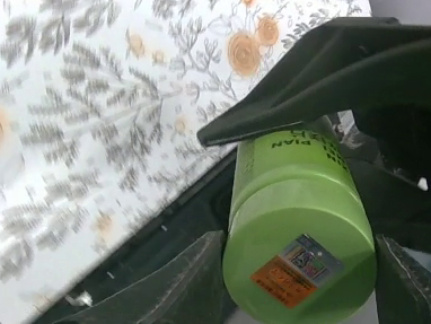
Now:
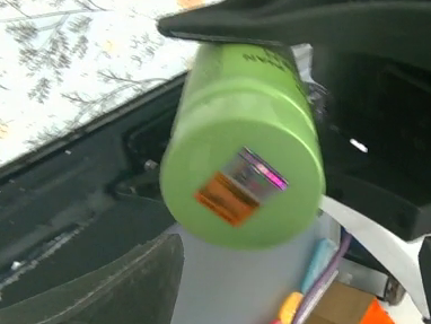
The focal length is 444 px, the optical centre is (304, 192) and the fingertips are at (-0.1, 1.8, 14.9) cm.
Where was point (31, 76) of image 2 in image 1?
[120, 169]
